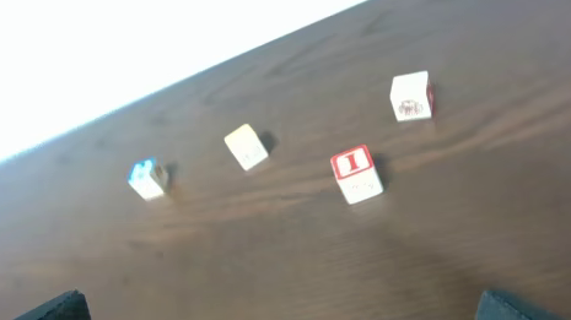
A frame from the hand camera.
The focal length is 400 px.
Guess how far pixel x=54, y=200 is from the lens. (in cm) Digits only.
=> 56.1
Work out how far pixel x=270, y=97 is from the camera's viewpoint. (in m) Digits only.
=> 0.504
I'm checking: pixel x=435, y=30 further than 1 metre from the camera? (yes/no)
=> No
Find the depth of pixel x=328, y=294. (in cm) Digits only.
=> 27.5
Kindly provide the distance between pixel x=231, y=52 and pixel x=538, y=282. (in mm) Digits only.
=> 552
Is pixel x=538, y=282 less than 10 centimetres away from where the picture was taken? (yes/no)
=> No
